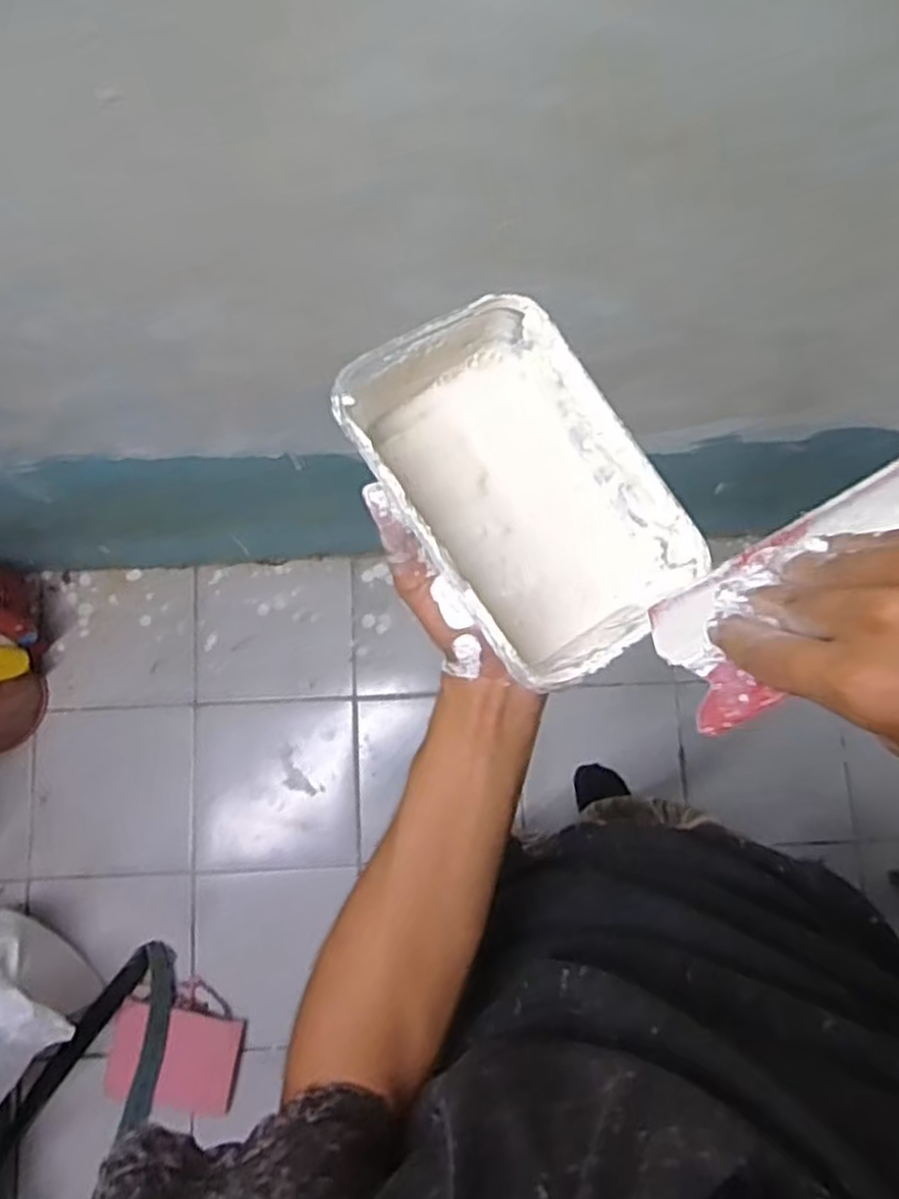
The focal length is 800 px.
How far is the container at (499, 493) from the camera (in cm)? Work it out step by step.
Opposite edges: (414, 331), (632, 646)
Real size ≈ 18.3 cm
Size in pixels = √((632 − 414)² + (646 − 331)²) = 383 px
Distance from the camera = focal length × real size / size in pixels = 800 × 18.3 / 383 = 38.2 cm
